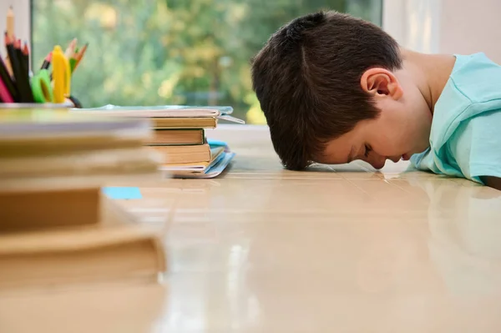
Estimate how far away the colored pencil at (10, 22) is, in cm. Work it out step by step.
Opposite edges: (11, 5), (10, 37)
Actual size parallel to the image plane ≈ 3.4 cm
Size in pixels = √((11 − 10)² + (37 − 5)²) = 32 px
Focal length ≈ 1060 px
Distance from the camera = focal length × actual size / size in pixels = 1060 × 3.4 / 32 = 112.6 cm
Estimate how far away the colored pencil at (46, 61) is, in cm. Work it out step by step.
Opposite edges: (51, 52), (43, 69)
Actual size parallel to the image plane ≈ 2.2 cm
Size in pixels = √((51 − 43)² + (69 − 52)²) = 19 px
Distance from the camera = focal length × actual size / size in pixels = 1060 × 2.2 / 19 = 122.7 cm
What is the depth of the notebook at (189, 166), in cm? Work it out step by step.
Opposite edges: (162, 169), (224, 148)
Actual size parallel to the image plane ≈ 7.2 cm
Size in pixels = √((224 − 162)² + (169 − 148)²) = 65 px
Distance from the camera = focal length × actual size / size in pixels = 1060 × 7.2 / 65 = 117.4 cm
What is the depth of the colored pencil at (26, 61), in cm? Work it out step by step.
Opposite edges: (25, 41), (25, 74)
Actual size parallel to the image plane ≈ 3.4 cm
Size in pixels = 74 − 41 = 33 px
Distance from the camera = focal length × actual size / size in pixels = 1060 × 3.4 / 33 = 109.2 cm
